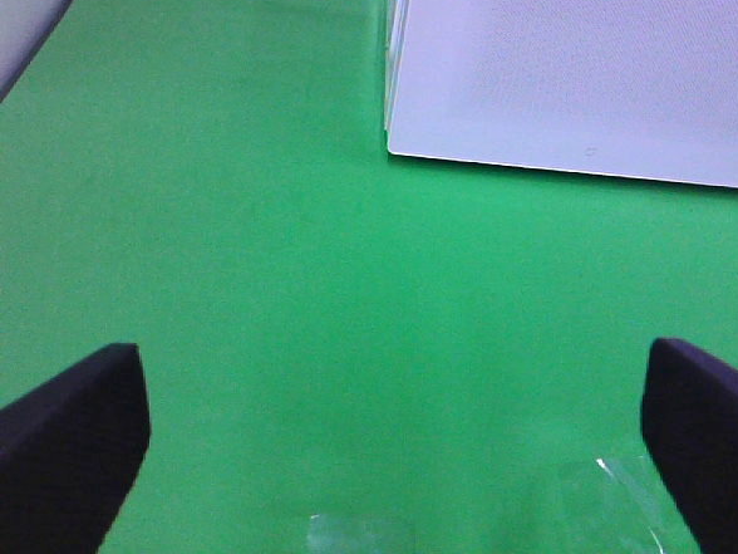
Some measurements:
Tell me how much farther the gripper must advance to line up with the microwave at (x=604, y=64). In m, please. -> 0.371 meters
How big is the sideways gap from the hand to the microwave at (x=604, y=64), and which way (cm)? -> right 15.7 centimeters
